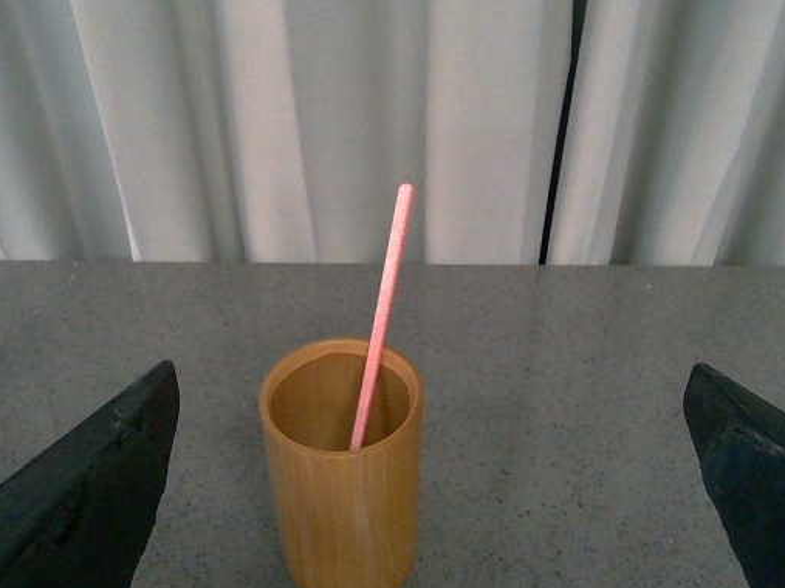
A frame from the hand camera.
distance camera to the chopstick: 0.323 metres
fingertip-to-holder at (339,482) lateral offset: left: 0.022 metres
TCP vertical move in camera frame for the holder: down
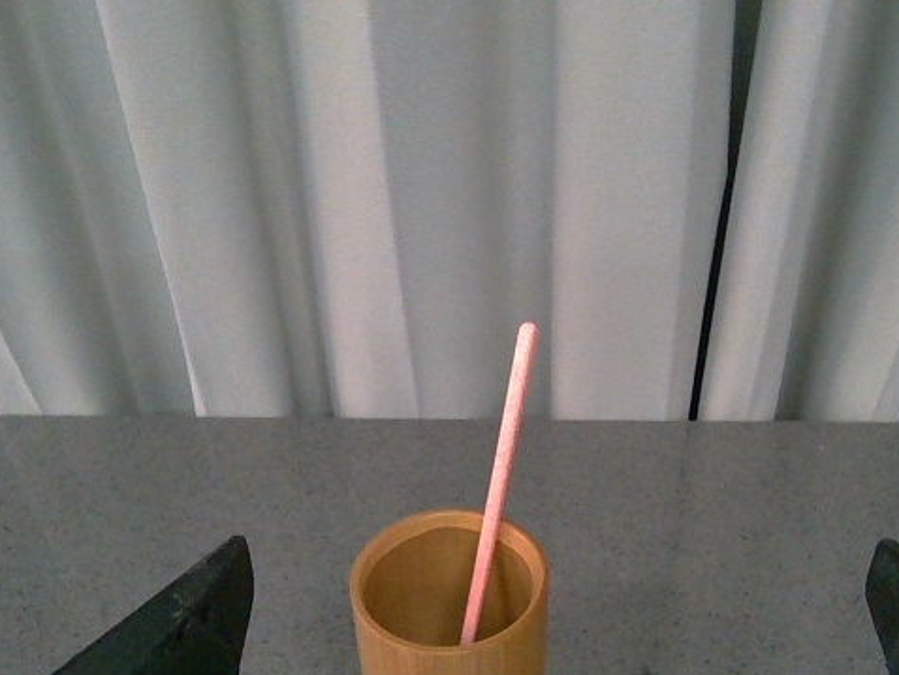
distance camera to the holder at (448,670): 0.278 metres
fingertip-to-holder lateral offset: left: 0.022 metres
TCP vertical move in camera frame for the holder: down
